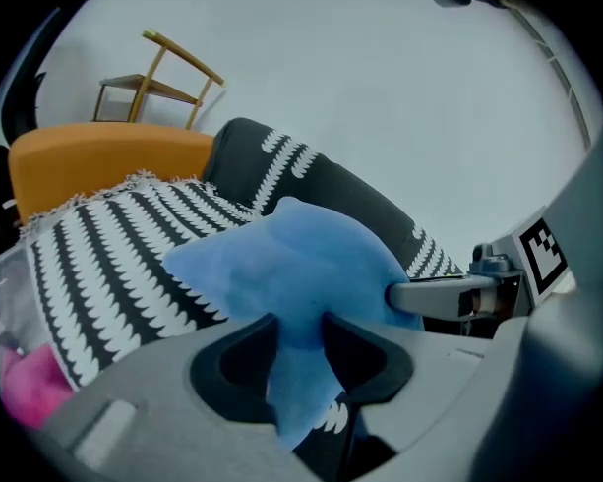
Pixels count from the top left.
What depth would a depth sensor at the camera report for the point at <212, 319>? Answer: 16.7 centimeters.
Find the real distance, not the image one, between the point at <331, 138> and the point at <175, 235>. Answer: 51.7 centimeters.
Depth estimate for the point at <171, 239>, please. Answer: 21.7 centimeters.
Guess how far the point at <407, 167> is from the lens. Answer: 42.4 centimeters.
